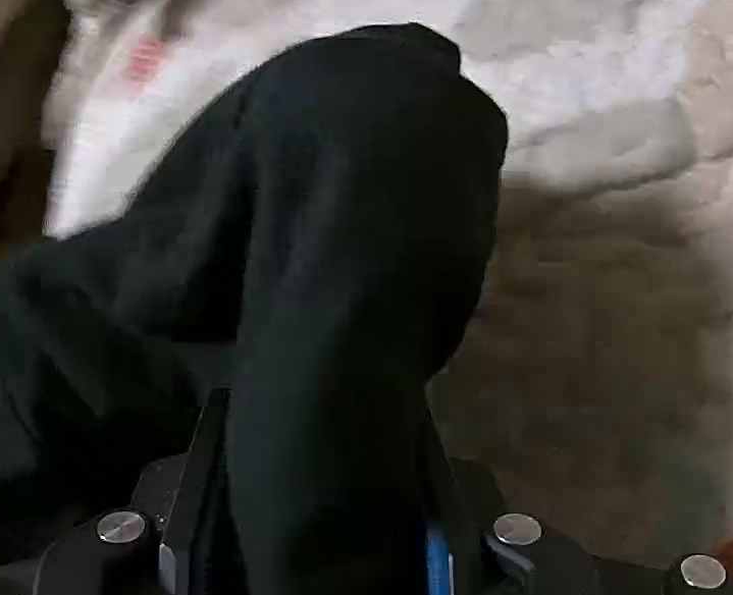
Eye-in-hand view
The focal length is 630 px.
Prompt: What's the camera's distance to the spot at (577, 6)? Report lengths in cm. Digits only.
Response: 19.2

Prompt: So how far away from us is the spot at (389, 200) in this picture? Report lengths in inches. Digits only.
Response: 4.3

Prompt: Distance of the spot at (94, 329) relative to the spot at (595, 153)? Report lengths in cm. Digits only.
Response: 14.9

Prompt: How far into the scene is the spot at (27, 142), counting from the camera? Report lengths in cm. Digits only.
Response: 47.5

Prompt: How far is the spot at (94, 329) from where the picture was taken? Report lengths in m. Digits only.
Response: 0.142

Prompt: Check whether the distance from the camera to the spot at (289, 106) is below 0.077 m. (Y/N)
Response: N

